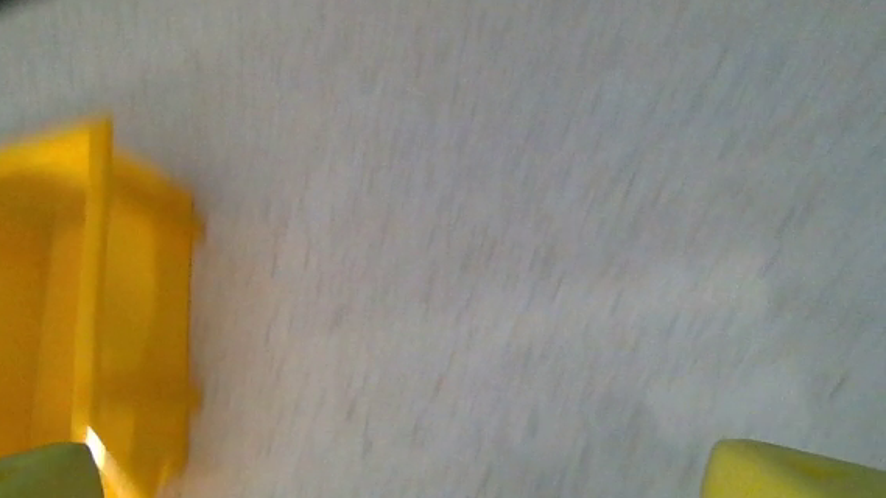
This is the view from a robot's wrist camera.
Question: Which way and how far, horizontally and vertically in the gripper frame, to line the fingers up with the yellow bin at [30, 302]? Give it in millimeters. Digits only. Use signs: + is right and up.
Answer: [-207, -109]

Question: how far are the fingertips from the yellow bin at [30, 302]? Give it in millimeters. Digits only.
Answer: 325

